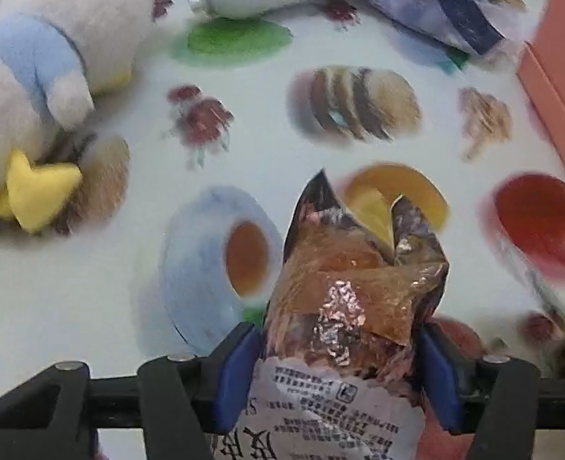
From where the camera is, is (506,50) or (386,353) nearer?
(386,353)

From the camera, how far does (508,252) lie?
0.288m

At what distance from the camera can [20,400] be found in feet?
0.271

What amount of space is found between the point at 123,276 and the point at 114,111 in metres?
0.144

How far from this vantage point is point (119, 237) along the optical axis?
0.283 m

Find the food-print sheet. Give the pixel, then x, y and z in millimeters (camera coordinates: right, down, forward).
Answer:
(69,299), at (-114, 37, 254)

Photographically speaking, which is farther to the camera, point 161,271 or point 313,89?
point 313,89

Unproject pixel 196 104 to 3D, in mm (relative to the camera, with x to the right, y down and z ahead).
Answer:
(-63, -89, 357)

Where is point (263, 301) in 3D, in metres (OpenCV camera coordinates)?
(-0.010, 0.036, 0.261)

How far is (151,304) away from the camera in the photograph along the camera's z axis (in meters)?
0.255

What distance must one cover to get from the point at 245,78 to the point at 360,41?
11.4 centimetres

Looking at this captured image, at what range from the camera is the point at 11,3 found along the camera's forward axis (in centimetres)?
27.2

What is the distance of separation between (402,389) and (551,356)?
166 millimetres

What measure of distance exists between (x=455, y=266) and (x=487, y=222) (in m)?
0.045

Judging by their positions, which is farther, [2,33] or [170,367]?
[2,33]

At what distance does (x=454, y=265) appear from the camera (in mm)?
280

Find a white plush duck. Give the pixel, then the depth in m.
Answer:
(22, 74), 0.251 m

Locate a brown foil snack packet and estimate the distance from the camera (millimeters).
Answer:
(356, 292), 137 millimeters

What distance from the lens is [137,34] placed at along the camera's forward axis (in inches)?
12.69

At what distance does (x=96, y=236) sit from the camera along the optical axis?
0.282m

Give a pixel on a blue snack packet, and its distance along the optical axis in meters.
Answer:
[437, 5], 0.401 meters
